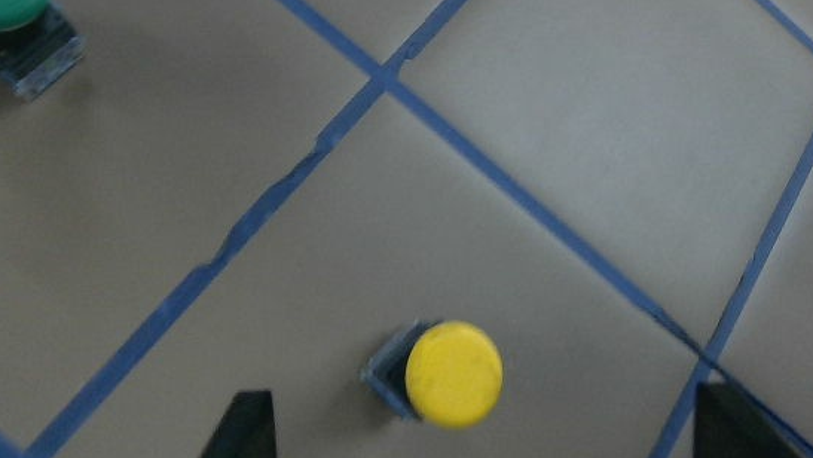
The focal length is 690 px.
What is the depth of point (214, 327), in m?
0.31
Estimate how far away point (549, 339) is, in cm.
36.4
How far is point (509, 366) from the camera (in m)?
0.35
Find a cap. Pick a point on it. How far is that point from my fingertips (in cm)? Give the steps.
Where the fingertips would meet: pixel (479, 404), depth ≈ 16.0 cm
Cap: pixel (452, 369), depth ≈ 26.5 cm
Forward = object depth − fingertip depth = 26.5 − 16.0 = 10.5 cm
Right of the fingertips ≈ -0.2 cm
Down from the fingertips ≈ 2.4 cm
Straight-line distance = √(forward² + right² + down²) = √(10.5² + (-0.2)² + 2.4²) = 10.8 cm
